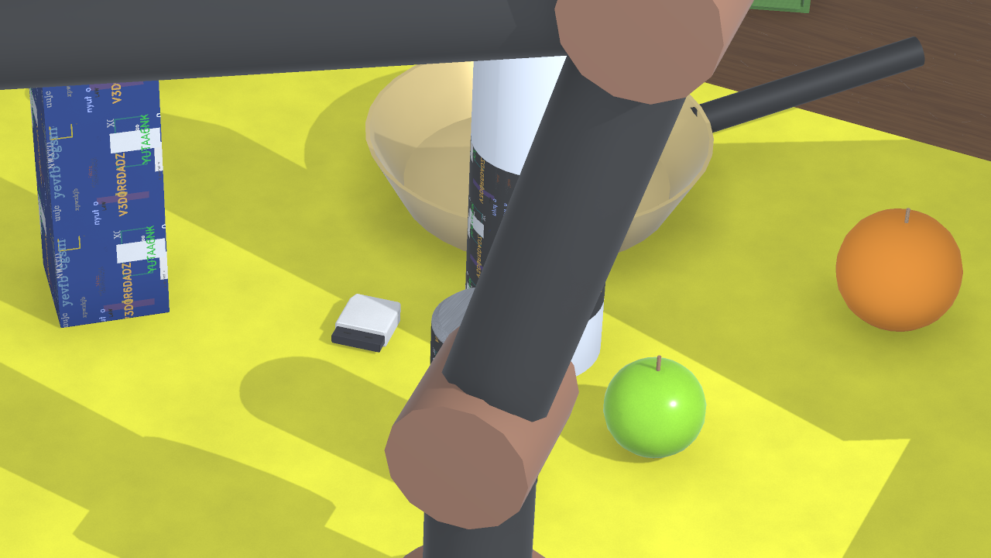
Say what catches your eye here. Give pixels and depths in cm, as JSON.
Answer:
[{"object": "box", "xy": [101, 200], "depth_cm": 162.6}]

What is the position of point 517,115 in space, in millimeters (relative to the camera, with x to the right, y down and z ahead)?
(13, -95, 1532)

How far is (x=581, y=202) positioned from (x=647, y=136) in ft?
0.158

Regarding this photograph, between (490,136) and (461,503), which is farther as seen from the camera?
(490,136)

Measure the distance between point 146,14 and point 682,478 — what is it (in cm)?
51.1

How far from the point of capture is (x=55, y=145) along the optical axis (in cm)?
159.4

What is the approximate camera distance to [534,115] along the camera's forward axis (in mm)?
1528

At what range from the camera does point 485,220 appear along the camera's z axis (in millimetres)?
1589

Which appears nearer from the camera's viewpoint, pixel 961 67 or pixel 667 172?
pixel 667 172

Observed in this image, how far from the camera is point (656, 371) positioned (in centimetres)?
156.5

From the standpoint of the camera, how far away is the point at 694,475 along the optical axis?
157.7cm

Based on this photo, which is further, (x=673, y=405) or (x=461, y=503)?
(x=673, y=405)

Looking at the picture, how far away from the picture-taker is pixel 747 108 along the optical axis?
183.5 centimetres

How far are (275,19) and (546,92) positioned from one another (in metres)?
0.342

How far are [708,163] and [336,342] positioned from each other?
29.4 cm

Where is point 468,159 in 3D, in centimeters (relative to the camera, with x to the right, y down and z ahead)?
(-1.9, -8.4, 184.4)

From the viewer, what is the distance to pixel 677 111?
47.76 inches

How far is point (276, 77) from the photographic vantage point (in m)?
1.932
